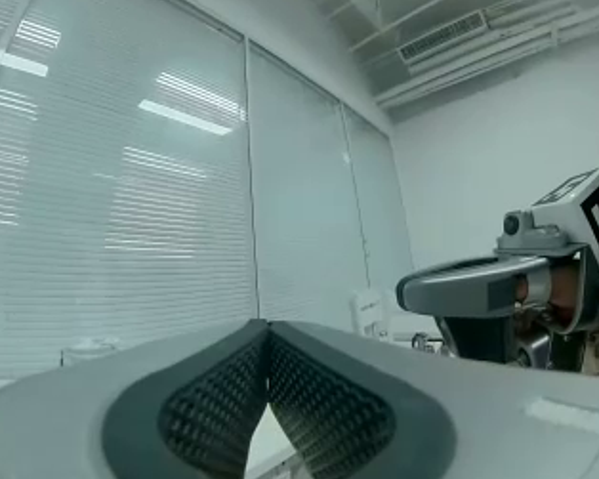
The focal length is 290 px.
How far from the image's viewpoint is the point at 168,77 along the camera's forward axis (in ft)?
3.385

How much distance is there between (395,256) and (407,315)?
896mm

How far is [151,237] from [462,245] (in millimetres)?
2841

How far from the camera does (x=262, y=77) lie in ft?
5.016

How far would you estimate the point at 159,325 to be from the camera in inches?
36.71

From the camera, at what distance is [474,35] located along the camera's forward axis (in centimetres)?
216.0

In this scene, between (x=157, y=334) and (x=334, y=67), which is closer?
(x=157, y=334)

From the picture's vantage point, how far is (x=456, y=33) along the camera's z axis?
2160mm

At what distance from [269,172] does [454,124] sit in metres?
2.520

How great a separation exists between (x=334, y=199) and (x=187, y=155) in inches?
43.61

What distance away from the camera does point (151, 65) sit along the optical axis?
3.180 ft

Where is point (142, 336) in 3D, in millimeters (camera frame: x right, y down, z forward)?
(-515, 345, 881)

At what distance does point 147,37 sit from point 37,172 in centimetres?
77.9

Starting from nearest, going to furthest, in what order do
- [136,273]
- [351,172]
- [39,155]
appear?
[39,155] → [136,273] → [351,172]

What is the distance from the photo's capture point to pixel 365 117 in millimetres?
2647

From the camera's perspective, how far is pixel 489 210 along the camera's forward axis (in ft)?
8.733

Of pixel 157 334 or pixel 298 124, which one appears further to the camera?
pixel 298 124

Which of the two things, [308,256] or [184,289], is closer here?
[184,289]

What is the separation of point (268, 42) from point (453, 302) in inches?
77.31

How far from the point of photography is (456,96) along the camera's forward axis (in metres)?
2.869

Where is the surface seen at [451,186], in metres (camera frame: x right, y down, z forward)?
(1.609, -0.517, 2.873)

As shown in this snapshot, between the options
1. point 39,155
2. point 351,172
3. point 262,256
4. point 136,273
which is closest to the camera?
point 39,155

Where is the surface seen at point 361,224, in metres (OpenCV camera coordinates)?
(0.475, -0.111, 2.205)
